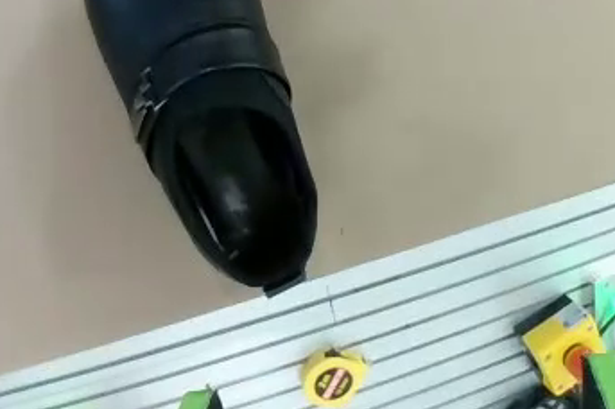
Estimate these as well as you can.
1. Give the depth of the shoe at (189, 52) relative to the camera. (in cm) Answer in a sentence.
Looking through the camera, the shoe at (189, 52) is about 28.5 cm away.
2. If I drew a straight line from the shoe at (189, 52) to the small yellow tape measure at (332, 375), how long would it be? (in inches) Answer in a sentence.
The small yellow tape measure at (332, 375) lies at a distance from the shoe at (189, 52) of about 16.6 in.
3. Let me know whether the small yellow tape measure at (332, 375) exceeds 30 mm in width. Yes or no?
yes
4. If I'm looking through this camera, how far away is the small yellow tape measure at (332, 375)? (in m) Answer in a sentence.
The estimated depth of the small yellow tape measure at (332, 375) from the camera is 0.631 m.
